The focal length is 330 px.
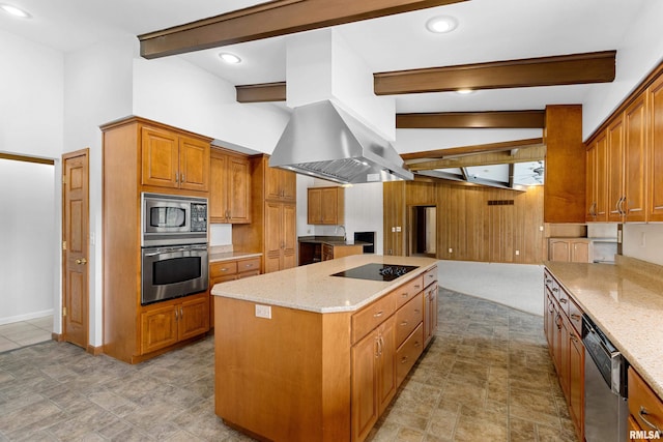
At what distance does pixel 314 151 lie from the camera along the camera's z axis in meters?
2.45

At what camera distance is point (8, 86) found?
3195 millimetres

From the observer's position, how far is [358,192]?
779cm

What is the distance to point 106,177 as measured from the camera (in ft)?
10.9

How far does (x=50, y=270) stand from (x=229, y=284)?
4.17m

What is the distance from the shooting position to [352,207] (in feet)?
24.7

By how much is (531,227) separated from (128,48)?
442 inches

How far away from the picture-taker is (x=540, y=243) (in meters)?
10.3

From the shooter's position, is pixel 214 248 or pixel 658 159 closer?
pixel 658 159

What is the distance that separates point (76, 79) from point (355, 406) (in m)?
4.18

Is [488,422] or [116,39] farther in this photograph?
[116,39]

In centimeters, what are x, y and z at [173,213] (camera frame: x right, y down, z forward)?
(-160, -7, 335)

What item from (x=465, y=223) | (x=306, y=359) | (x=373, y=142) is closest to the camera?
(x=306, y=359)

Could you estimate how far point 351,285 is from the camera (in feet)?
7.60

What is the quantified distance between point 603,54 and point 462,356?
2.88 meters

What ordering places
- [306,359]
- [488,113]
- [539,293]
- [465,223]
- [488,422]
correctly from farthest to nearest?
[465,223], [539,293], [488,113], [488,422], [306,359]

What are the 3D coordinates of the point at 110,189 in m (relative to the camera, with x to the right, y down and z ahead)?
(-2.20, -0.31, 3.29)

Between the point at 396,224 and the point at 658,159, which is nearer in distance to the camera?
the point at 658,159

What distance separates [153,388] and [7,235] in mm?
3493

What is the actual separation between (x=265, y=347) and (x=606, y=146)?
309 centimetres

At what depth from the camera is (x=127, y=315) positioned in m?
3.14

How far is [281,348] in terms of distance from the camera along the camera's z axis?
1.87 meters

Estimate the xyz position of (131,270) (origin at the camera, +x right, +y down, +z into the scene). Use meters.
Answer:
(-1.90, 0.47, 3.12)
